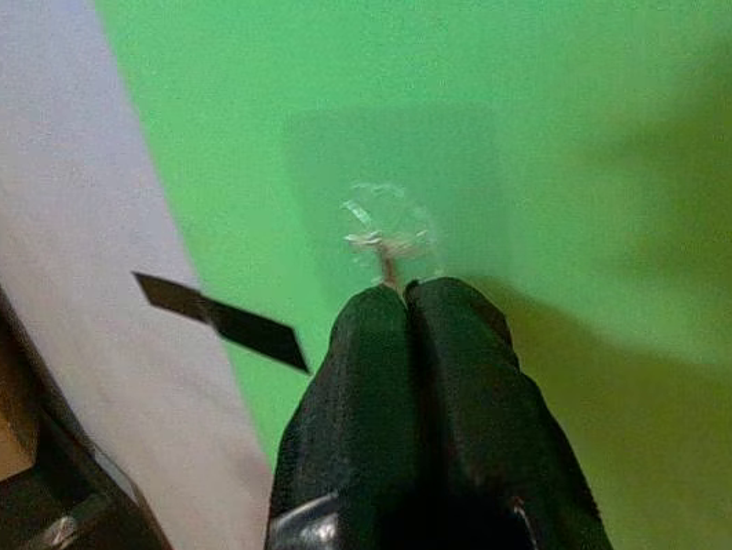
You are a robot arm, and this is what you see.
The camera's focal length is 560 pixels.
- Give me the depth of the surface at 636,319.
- Estimated at 8.6 cm.
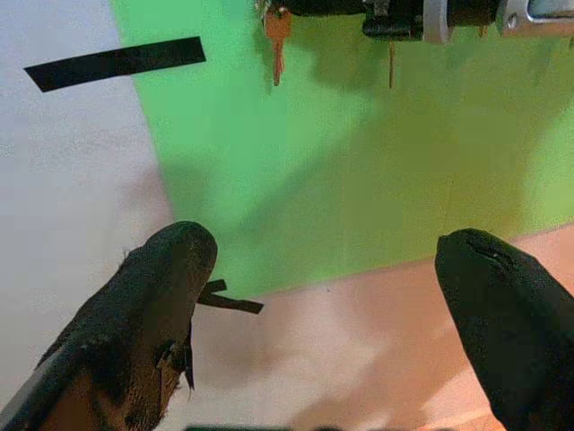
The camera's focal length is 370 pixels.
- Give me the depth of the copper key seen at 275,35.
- Estimated at 24.4 cm.
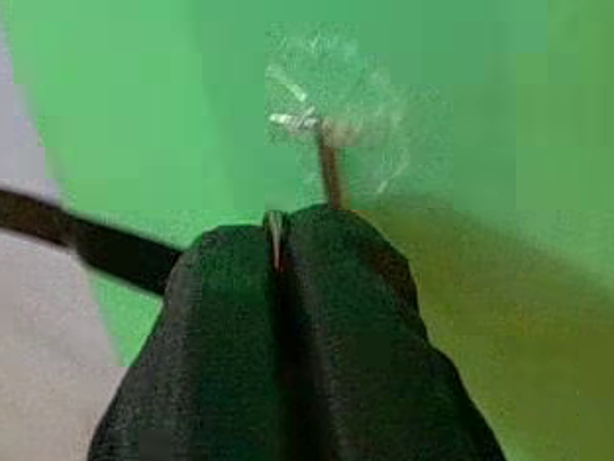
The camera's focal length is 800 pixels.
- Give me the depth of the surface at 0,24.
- Estimated at 17.2 cm.
